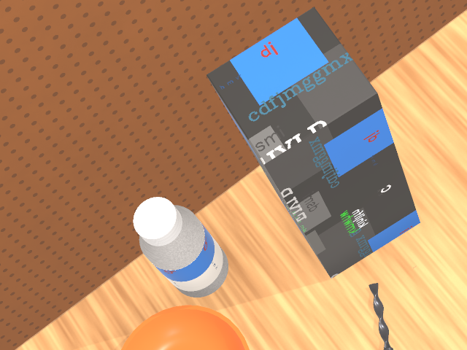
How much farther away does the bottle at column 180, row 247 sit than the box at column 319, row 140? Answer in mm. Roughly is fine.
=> 118 millimeters
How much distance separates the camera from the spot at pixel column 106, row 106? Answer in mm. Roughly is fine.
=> 1205 millimeters
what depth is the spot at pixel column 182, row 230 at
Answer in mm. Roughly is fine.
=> 771 millimeters
